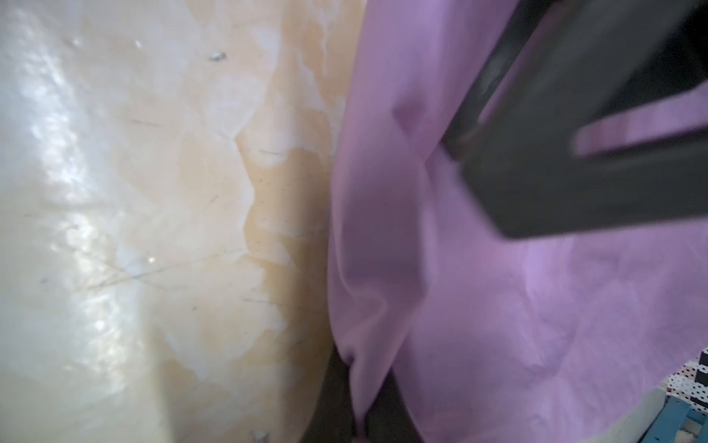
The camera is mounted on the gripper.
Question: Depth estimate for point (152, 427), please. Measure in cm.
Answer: approximately 7.4 cm

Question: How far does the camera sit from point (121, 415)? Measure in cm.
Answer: approximately 7.0 cm

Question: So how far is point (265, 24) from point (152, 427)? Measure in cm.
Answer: approximately 11.7 cm

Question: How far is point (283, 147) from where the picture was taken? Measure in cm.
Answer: approximately 8.1 cm

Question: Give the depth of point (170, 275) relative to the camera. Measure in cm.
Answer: approximately 7.1 cm

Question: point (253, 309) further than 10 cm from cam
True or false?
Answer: false

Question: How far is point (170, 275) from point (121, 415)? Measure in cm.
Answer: approximately 3.9 cm

